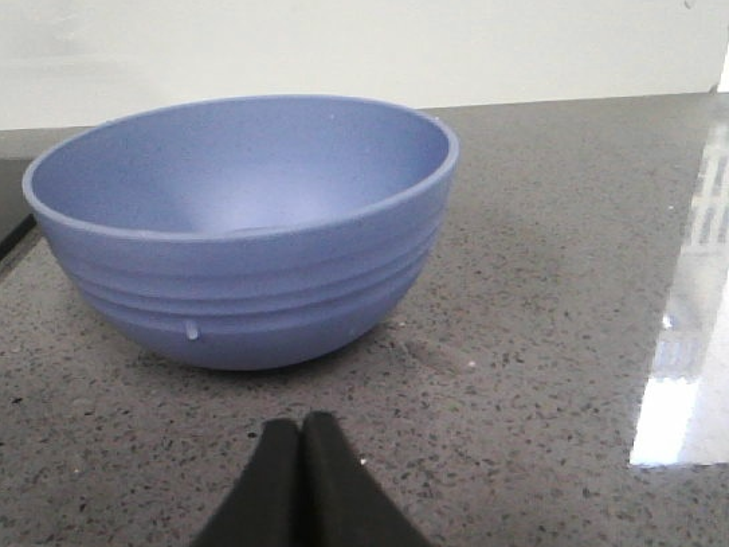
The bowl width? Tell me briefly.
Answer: Close to 120 mm.
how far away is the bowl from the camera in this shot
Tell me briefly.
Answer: Around 306 mm.
